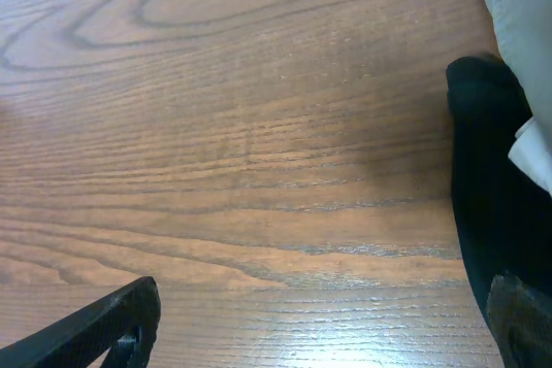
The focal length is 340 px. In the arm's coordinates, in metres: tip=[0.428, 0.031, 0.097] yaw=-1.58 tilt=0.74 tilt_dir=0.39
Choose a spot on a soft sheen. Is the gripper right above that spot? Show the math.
Soft sheen: at (333, 353)
Spot straight below the gripper: (383, 283)
Offset right in the picture: about -0.031 m
Offset up in the picture: about -0.040 m
Picture right, in the arm's axes = (cos(yaw), sin(yaw)) = (cos(-1.58), sin(-1.58)) = (-0.009, -1.000)
Picture up, in the arm's axes = (-sin(yaw), cos(yaw)) = (1.000, -0.009)
Move = offset right * picture right + offset up * picture up = -0.031 * (-0.009, -1.000) + (-0.040) * (1.000, -0.009) = (-0.040, 0.031) m
Target = tip + move = (0.428, 0.031) + (-0.040, 0.031) = (0.388, 0.062) m
Distance to move = sqrt((-0.040)^2 + 0.031^2) = 0.051 m
Lined up (within 0.02 m)? 0.051 >= 0.02, so no
